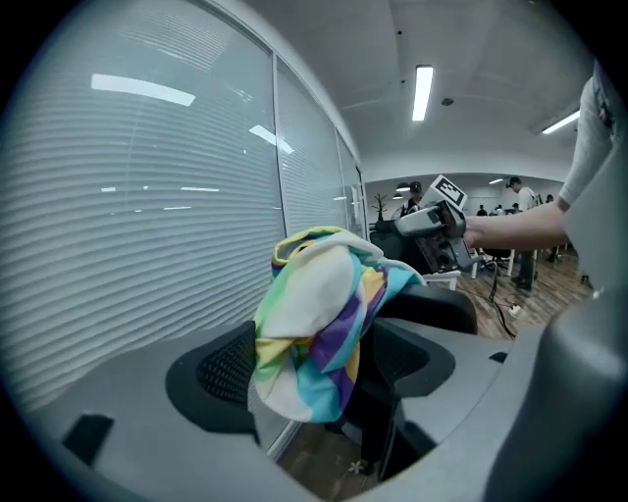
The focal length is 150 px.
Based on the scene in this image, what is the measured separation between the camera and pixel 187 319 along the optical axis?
0.912 feet

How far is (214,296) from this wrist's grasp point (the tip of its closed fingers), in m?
0.381

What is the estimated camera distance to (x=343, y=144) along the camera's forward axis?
1.818m

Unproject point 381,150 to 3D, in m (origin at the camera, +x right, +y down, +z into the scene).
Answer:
(1.501, -2.262, 2.825)

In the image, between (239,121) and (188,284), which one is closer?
(188,284)

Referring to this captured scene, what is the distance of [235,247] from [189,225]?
0.498 ft

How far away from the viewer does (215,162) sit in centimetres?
35.3

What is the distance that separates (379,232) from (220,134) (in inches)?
81.84

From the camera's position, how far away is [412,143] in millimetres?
2444

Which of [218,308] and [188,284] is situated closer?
[188,284]

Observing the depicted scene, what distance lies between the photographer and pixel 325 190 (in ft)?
3.584

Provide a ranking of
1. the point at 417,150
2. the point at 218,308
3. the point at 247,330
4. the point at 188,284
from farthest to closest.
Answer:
the point at 417,150, the point at 218,308, the point at 188,284, the point at 247,330

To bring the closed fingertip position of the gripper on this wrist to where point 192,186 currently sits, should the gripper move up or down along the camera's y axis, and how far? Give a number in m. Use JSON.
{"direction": "up", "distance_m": 0.218}

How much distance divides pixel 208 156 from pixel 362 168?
359.0cm

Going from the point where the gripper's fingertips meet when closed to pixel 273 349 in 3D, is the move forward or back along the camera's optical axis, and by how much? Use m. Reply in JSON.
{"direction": "back", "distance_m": 0.037}

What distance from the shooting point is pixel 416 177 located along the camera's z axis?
9.199 feet

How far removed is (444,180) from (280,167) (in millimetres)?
624

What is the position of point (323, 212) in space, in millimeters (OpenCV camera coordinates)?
(59, -269, 1033)

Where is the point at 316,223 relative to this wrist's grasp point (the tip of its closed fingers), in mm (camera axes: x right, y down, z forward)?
(1, -224, 817)

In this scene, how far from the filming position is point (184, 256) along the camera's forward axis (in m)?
0.290

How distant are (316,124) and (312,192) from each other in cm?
68.9

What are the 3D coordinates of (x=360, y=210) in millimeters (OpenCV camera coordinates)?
(818, -712, 2542)

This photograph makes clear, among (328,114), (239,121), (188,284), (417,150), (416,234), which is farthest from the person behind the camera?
(417,150)

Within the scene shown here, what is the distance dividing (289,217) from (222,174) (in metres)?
0.349

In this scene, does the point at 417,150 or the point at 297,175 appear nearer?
the point at 297,175

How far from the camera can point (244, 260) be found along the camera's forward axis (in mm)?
457

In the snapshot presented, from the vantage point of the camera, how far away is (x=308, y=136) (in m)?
0.876
